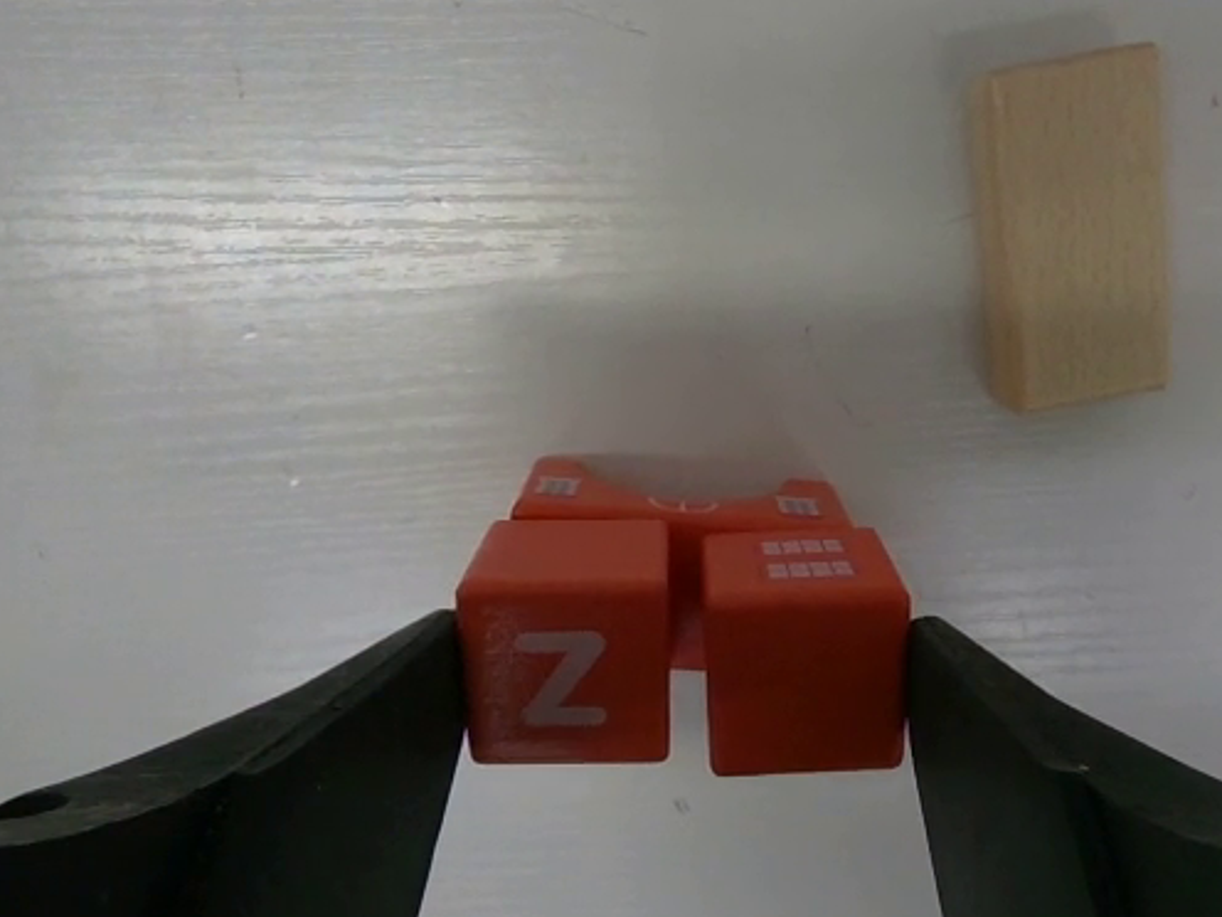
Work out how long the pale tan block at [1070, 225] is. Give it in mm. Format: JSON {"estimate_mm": 58}
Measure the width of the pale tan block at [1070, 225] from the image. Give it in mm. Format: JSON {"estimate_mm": 33}
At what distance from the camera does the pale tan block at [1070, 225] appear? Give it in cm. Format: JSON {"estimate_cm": 16.5}
